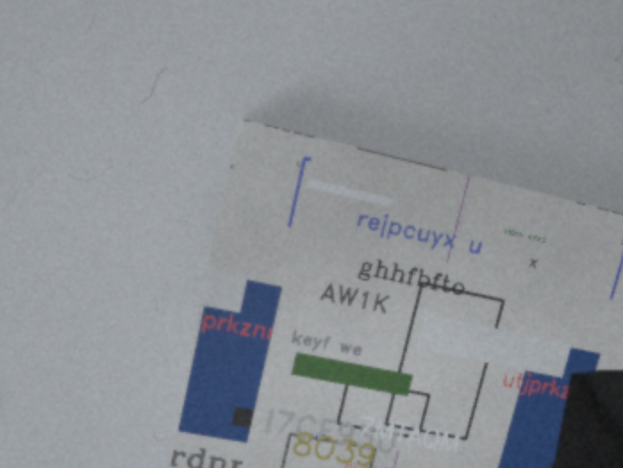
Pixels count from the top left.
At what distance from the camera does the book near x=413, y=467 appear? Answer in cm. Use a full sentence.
Seen from the camera, the book near x=413, y=467 lies at a depth of 14.3 centimeters.
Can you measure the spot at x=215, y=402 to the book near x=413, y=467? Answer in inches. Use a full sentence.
The distance of the spot at x=215, y=402 from the book near x=413, y=467 is about 1.8 inches.
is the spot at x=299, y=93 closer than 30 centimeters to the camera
Yes.
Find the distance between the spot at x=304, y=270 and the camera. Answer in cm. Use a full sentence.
Seen from the camera, the spot at x=304, y=270 lies at a depth of 13.7 centimeters.
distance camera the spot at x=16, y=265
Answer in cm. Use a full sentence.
In camera coordinates, the spot at x=16, y=265 has a depth of 14.0 centimeters.
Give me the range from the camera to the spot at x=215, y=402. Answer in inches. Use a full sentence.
The estimated depth of the spot at x=215, y=402 from the camera is 5.4 inches.
